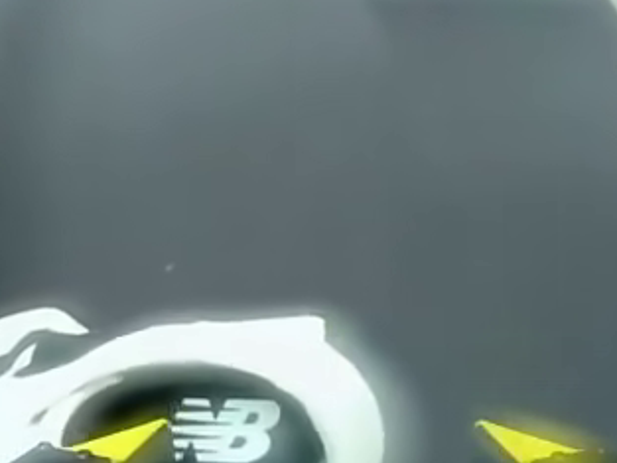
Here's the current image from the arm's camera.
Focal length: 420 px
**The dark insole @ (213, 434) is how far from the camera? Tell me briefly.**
Around 6.5in.

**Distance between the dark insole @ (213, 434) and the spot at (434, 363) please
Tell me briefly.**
4.9in

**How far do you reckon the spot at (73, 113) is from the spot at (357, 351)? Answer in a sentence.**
They're about 9.4in apart.

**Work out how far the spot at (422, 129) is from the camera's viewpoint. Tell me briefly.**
Approximately 9.8in.

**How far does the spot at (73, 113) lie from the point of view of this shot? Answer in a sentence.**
That's 9.6in.

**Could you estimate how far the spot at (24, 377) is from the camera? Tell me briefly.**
About 7.7in from the camera.

